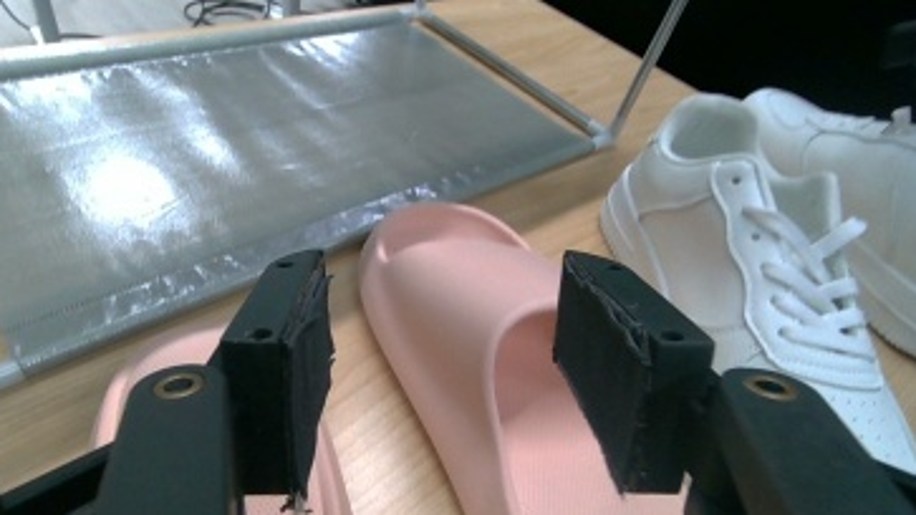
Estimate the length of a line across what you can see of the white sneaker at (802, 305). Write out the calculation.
True size ≈ 19.0 cm
Opposite edges: (656, 137), (909, 429)
Size in the image = √((909 − 656)² + (429 − 137)²) = 386 px
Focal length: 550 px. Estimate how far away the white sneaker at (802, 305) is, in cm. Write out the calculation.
Distance = focal length × true size / size in the image = 550 × 19.0 / 386 = 27.1 cm
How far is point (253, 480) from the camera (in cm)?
8.5
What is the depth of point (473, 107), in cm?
46.3
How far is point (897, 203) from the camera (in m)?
0.353
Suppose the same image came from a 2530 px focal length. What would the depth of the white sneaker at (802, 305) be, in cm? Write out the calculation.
Distance = focal length × true size / size in the image = 2530 × 19.0 / 386 = 124.5 cm
